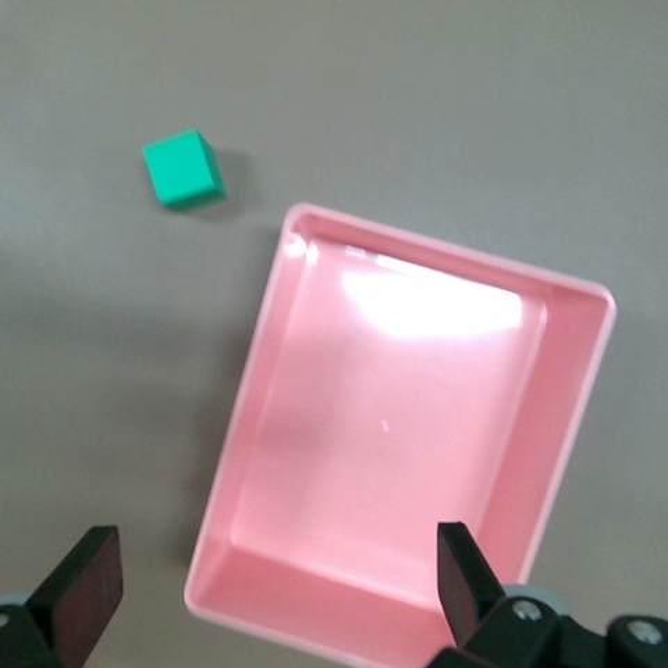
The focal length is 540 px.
| the tray at (x=569, y=419) horizontal offset from tool tip | right 19.8 centimetres |
| measured fingertip distance to the small green foam cube at (x=184, y=169) | 35.4 centimetres |
| fingers to the tray at (x=569, y=419) forward along the gripper's pointing direction | 22.2 centimetres |
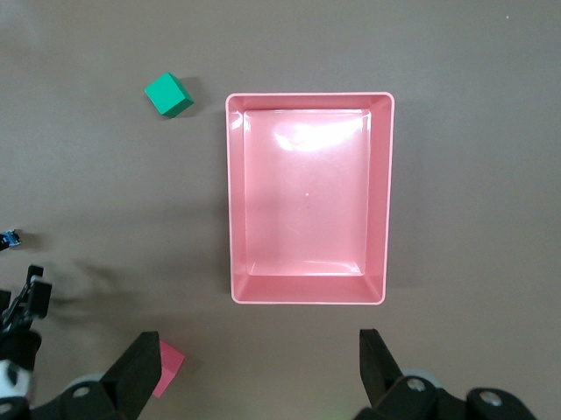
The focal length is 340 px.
| the pink bin at (x=307, y=296) horizontal offset from tool tip | right 5.4 centimetres |
| fingers to the pink bin at (x=307, y=296) forward along the gripper's pointing direction | 37.4 centimetres |
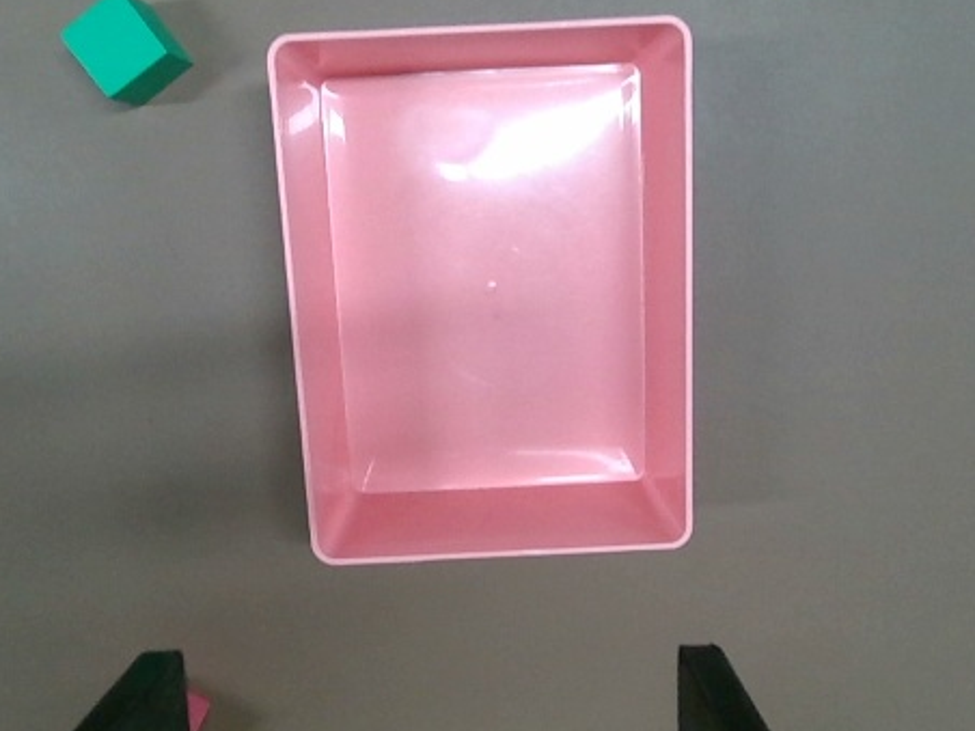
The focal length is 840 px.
| the pink tray at (x=303, y=309) horizontal offset from tool tip | left 10.1 centimetres |
| fingers to the pink tray at (x=303, y=309) forward along the gripper's pointing direction | 36.6 centimetres |
